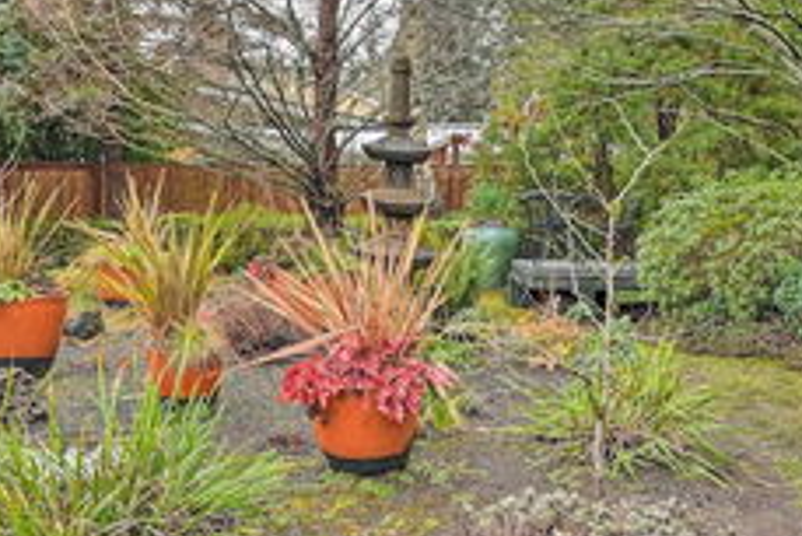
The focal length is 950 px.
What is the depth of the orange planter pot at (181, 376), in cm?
489.1
